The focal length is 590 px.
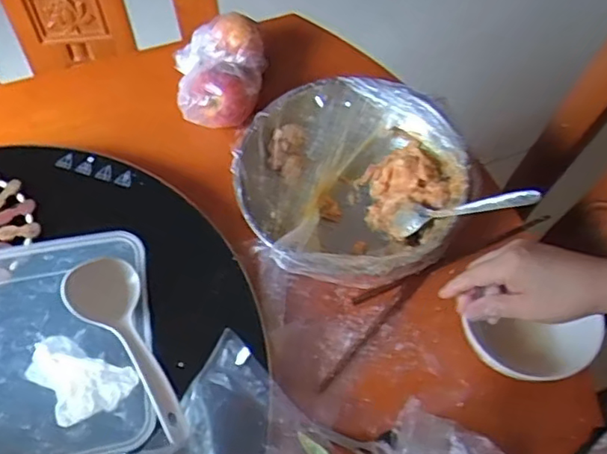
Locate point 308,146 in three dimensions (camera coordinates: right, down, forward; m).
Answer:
(0.006, -0.096, 0.712)

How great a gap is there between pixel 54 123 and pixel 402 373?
1.751ft

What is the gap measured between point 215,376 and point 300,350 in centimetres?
10.1

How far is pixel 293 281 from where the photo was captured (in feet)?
2.135

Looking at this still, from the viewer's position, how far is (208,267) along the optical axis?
66.8 centimetres

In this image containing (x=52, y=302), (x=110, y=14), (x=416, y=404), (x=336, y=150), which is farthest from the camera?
(x=110, y=14)

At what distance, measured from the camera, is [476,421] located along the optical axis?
1.939ft

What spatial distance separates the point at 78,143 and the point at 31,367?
30.8 cm

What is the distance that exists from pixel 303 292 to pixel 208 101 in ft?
0.850

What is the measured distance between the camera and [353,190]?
2.327 ft

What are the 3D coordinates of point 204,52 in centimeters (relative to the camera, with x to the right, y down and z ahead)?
(-12.5, -22.1, 75.3)

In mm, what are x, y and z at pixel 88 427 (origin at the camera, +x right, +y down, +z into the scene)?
(-202, 189, 559)

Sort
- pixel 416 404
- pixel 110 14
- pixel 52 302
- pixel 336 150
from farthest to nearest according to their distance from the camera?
pixel 110 14
pixel 336 150
pixel 52 302
pixel 416 404

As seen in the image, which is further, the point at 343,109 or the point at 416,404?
the point at 343,109

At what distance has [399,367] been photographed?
61.8cm

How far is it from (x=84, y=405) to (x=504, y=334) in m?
0.408

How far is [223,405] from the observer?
547 mm

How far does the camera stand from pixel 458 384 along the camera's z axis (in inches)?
23.90

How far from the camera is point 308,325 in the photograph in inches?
24.80

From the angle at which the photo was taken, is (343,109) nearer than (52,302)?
No

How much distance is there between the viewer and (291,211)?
657 millimetres

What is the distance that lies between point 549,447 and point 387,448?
163 mm

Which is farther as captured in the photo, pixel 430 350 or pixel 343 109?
pixel 343 109
